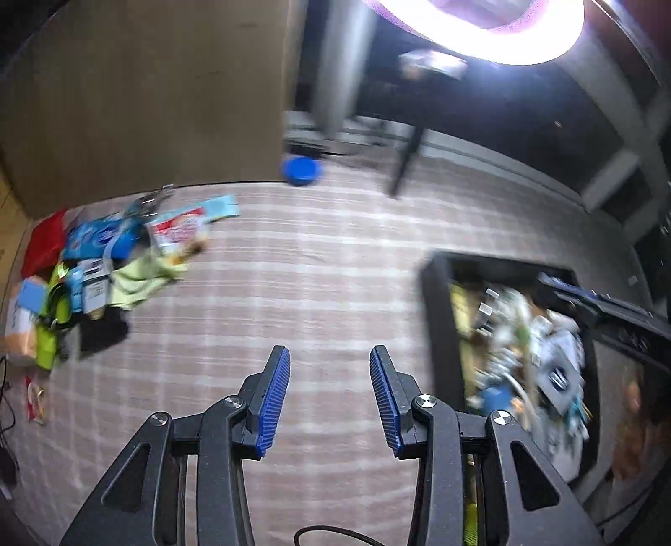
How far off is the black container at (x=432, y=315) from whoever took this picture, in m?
0.28m
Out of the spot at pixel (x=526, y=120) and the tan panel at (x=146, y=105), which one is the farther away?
the spot at pixel (x=526, y=120)
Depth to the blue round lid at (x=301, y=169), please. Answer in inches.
13in
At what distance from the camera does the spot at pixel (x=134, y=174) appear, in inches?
10in
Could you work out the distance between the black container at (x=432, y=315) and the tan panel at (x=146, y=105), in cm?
42cm
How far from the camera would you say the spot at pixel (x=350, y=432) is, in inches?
9in
